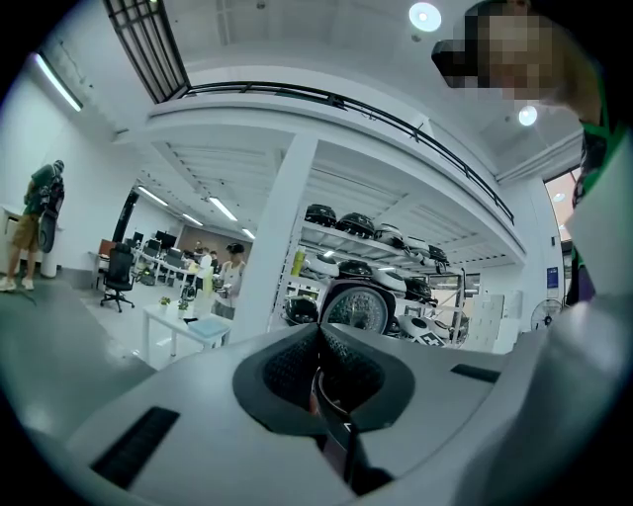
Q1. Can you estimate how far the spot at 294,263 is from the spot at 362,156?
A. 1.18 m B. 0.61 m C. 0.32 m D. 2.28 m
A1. A

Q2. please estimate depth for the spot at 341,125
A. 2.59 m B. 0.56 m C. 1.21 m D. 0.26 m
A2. C

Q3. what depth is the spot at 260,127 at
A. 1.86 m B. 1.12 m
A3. B

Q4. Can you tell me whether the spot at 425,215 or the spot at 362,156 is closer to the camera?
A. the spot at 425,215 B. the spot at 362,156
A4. B

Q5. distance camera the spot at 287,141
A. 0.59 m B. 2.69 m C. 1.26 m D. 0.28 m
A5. C

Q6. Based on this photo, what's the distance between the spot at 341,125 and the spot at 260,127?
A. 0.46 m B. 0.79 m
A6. B

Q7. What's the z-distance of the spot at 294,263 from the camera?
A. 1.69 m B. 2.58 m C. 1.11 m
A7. C

